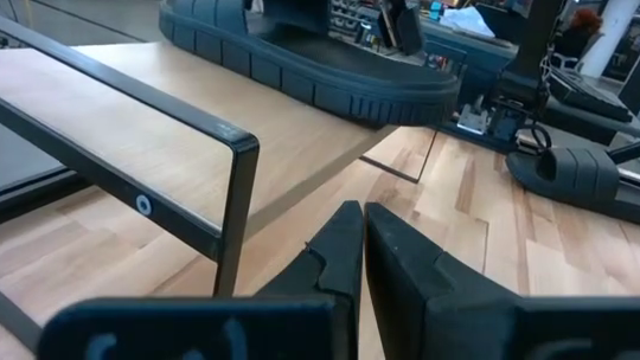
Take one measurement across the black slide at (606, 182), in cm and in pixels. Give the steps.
Actual size ≈ 7.3 cm
Endpoints: (598, 212), (613, 162)
Size in the image = √((613 - 598)² + (212 - 162)²) = 52 px
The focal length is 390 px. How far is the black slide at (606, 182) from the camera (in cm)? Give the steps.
Distance = focal length × actual size / size in the image = 390 × 7.3 / 52 = 54.8 cm
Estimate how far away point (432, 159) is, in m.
0.556
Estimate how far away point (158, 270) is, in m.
0.279
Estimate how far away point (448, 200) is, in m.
0.460
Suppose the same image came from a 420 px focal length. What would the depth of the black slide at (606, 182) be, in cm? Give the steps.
Distance = focal length × actual size / size in the image = 420 × 7.3 / 52 = 59.0 cm
